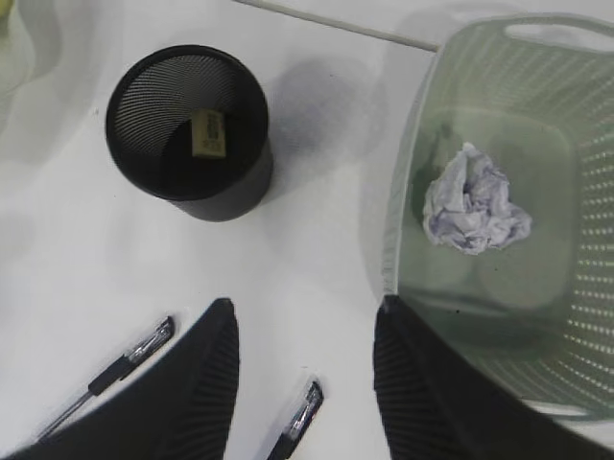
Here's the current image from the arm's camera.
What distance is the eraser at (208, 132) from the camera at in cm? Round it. 32 centimeters.
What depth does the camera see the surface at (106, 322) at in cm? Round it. 33 centimeters.
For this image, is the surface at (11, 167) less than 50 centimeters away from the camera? Yes.
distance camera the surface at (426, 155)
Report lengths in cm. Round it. 34 centimeters.
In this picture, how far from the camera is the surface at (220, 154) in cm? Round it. 33 centimeters.
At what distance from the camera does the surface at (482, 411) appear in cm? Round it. 7 centimeters.
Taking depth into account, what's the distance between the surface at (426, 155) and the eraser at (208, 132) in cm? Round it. 16 centimeters.
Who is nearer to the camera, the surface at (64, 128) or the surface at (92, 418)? The surface at (92, 418).
